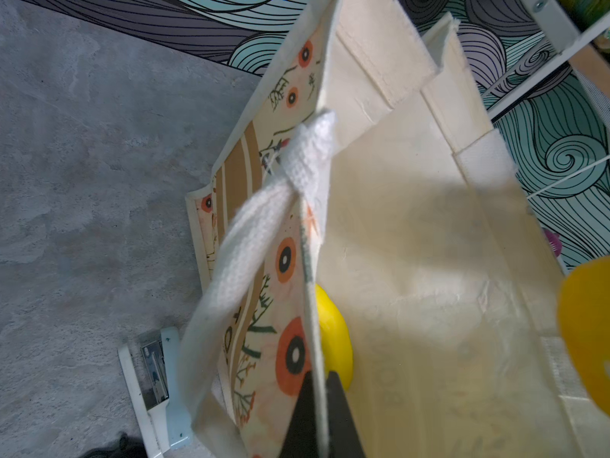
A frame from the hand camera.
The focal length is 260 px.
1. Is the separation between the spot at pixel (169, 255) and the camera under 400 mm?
Yes
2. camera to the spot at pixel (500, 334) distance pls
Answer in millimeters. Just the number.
215
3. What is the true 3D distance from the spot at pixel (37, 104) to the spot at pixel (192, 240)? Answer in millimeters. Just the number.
235
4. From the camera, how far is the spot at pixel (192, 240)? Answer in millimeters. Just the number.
340
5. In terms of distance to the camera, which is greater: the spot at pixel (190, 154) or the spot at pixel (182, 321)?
spot at pixel (190, 154)
